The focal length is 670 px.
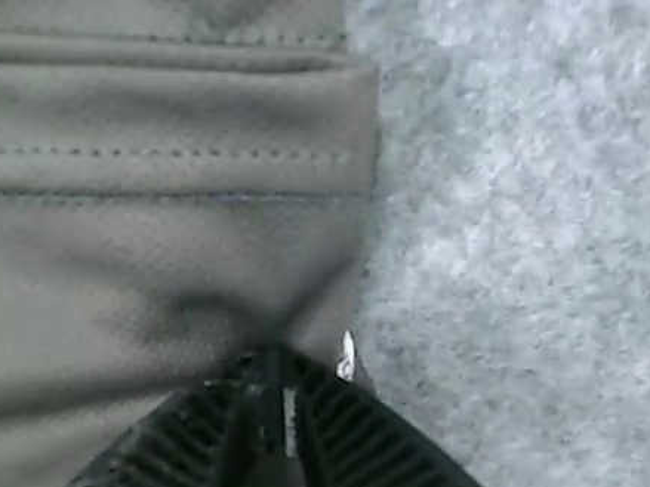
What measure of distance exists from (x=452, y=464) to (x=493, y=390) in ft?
0.12

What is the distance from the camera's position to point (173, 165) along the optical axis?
108 millimetres

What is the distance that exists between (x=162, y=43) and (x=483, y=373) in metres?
0.08

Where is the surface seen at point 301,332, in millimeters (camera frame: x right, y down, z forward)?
(-4, 16, 121)

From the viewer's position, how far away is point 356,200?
0.11m

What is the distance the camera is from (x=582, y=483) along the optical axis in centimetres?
14.0

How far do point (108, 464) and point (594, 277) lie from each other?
0.09 m

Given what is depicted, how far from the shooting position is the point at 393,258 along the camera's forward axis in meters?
0.12

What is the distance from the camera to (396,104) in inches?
4.41

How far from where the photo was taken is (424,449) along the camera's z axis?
0.10 m

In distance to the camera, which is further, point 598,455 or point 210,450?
point 598,455

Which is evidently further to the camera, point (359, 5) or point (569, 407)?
point (569, 407)

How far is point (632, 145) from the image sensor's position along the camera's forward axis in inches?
4.58

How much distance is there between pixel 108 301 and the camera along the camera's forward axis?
0.12 meters

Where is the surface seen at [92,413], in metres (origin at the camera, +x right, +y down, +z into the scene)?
(-0.042, 0.031, 0.121)

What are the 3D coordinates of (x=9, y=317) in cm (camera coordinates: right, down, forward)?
(-5.4, 1.3, 11.5)

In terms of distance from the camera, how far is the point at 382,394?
0.13 metres

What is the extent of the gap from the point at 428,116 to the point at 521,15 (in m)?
0.02

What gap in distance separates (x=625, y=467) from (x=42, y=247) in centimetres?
12.2

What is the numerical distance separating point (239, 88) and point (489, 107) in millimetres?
41

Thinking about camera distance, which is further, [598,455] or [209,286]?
[598,455]
